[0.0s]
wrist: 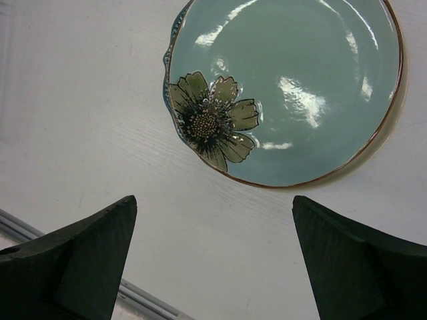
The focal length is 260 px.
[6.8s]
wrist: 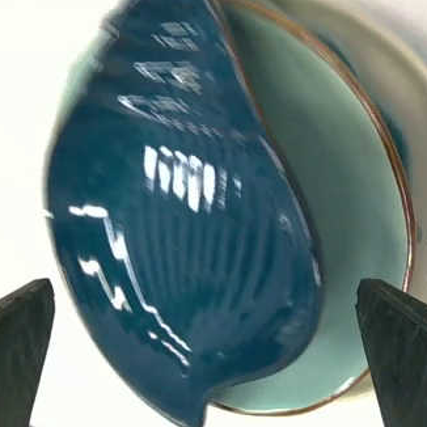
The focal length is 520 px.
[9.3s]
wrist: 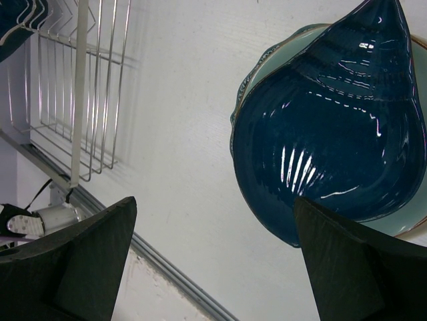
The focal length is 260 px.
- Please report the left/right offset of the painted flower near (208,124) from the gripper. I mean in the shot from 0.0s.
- 5 mm left
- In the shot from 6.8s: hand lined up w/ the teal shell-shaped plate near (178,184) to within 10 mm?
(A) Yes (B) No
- B
